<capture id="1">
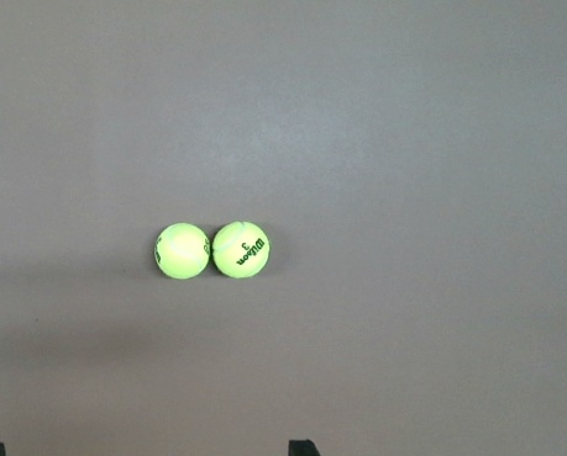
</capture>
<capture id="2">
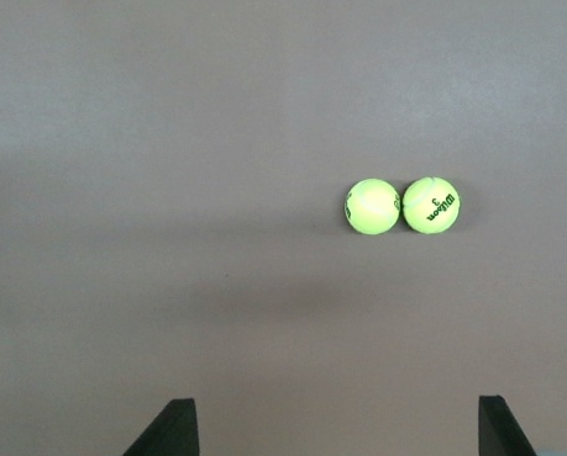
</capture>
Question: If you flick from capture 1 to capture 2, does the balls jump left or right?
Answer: right

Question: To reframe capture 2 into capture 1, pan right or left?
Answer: right

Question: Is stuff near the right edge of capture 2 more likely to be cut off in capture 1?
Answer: no

